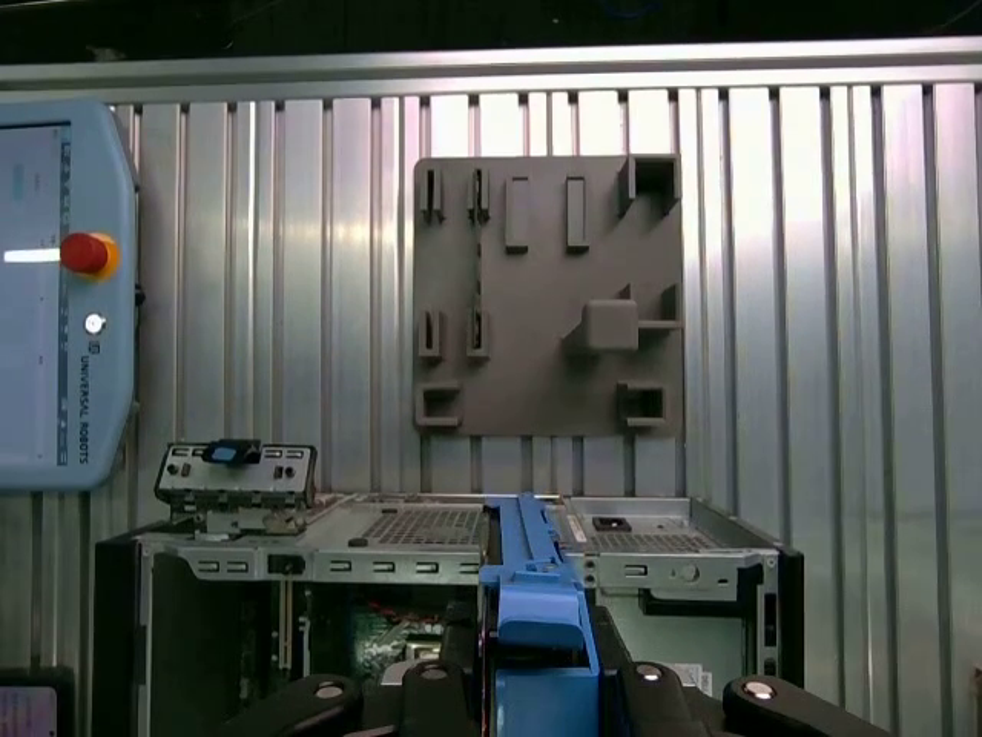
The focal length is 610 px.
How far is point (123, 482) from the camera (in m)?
0.485
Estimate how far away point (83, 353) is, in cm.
44.6
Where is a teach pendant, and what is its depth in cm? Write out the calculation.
Location: (60, 294)
Opposite edges: (69, 102), (69, 490)
Span in pixels = 490 - 102 = 388 px
Physical span: about 29.3 cm
Depth = focal length * physical span / span in pixels = 610 * 29.3 / 388 = 46.1 cm
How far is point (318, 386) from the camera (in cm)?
48.2
